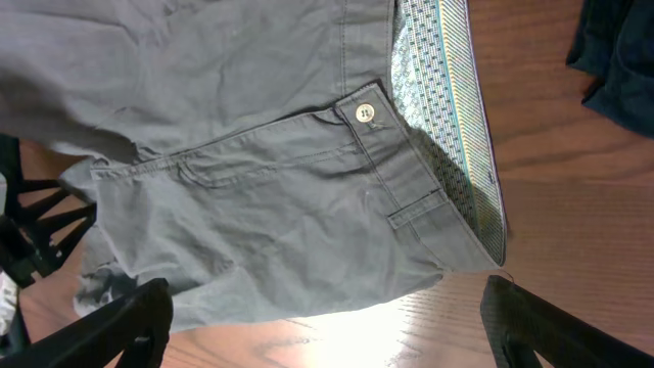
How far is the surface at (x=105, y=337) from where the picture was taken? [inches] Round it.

roughly 3 inches

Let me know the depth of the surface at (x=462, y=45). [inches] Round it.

roughly 10 inches

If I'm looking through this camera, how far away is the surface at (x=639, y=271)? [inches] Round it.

roughly 10 inches

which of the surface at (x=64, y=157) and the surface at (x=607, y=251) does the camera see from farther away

the surface at (x=64, y=157)

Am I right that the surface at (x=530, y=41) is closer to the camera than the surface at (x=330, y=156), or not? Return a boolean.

true

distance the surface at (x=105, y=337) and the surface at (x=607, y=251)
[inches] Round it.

roughly 13 inches

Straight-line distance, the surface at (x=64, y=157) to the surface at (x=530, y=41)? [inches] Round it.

roughly 20 inches

